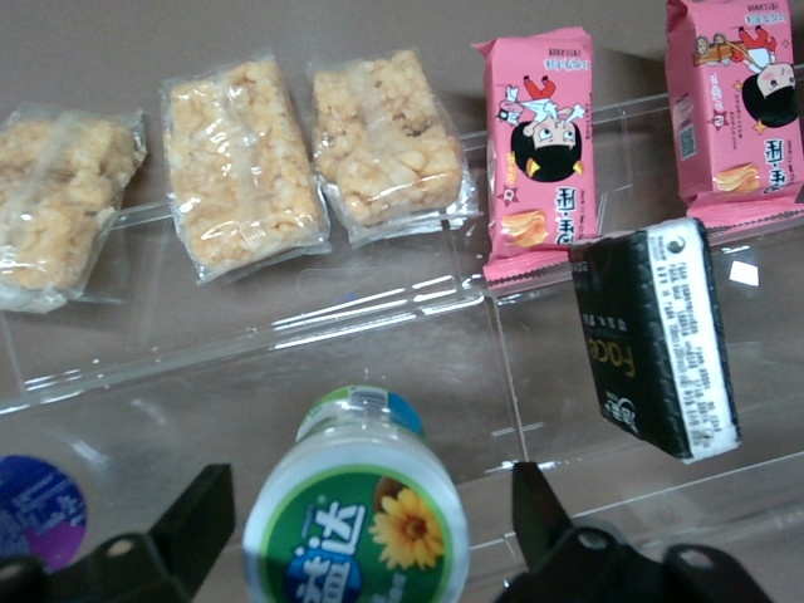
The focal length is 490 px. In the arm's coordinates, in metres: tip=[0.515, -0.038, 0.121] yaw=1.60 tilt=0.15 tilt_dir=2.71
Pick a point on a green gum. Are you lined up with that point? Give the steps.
Green gum: at (358, 515)
Going straight down, the gripper lands at: (377, 468)
Gap right in the image: about -0.004 m
Gap up in the image: about 0.003 m
Image right, in the arm's axes = (cos(yaw), sin(yaw)) = (cos(1.60), sin(1.60)) = (-0.029, 1.000)
Image up, in the arm's axes = (-sin(yaw), cos(yaw)) = (-1.000, -0.029)
Move = gap right * image right + gap up * image up = -0.004 * (-0.029, 1.000) + 0.003 * (-1.000, -0.029) = (-0.003, -0.004) m
Target = tip + move = (0.515, -0.038) + (-0.003, -0.004) = (0.512, -0.042) m
Distance to move = sqrt((-0.003)^2 + (-0.004)^2) = 0.005 m
Lined up (within 0.02 m)? 0.005 < 0.02, so yes
